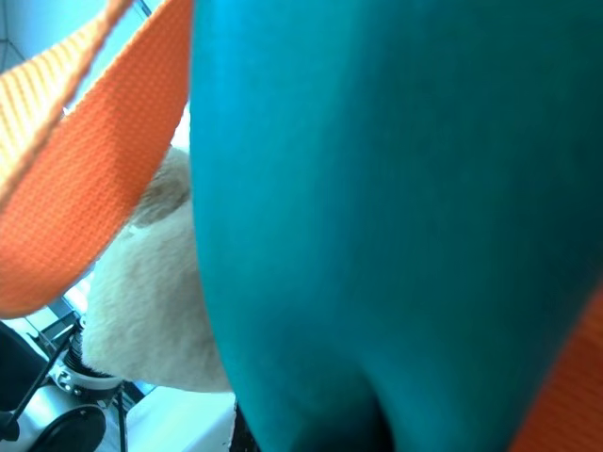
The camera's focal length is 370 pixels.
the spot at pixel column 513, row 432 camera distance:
66 mm
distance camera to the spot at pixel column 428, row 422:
70 mm
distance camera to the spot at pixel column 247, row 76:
65 mm
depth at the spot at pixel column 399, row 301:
67 mm
